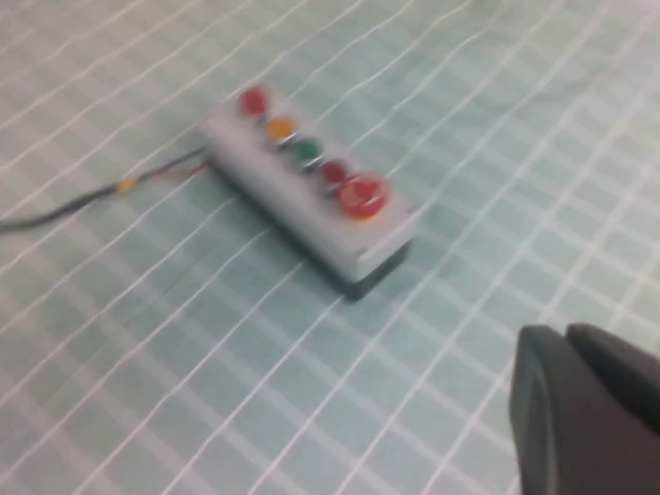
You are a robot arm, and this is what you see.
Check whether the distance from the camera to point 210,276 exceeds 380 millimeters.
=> Yes
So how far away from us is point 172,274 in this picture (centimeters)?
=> Around 51.9 centimeters
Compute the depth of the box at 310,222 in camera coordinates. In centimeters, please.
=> Around 48.5 centimeters
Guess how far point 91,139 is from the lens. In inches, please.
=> Around 23.7 inches
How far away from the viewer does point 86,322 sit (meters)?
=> Around 0.493 meters
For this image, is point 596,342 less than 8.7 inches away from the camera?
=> Yes
